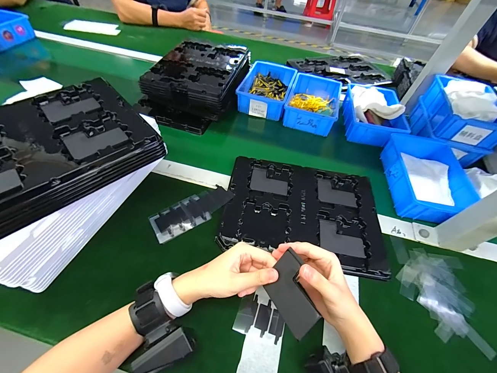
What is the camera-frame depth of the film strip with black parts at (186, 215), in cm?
42.6
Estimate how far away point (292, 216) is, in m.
0.424
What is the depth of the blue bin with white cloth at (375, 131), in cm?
61.2
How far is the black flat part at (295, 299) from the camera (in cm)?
25.3
